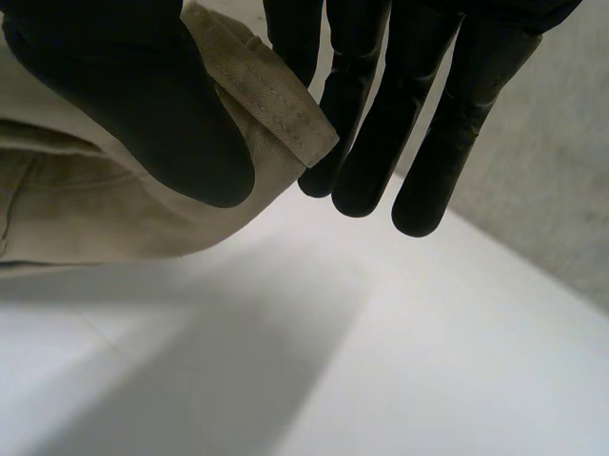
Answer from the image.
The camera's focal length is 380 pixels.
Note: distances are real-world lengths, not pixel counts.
The estimated distance from point 512,190 to point 574,85 is 6.3 in.
The real-world distance between point 554,151 and point 493,218 is approximately 5.1 in.
As the crow flies, point 517,191 to point 506,155 is 2.3 in.
Between point 493,218 and point 574,85, the greater distance from the camera belongs to point 493,218.
The distance from the camera to point 517,191 comes out to 22.6 in.
Judging by eye, point 506,155 is 22.1 in from the camera.
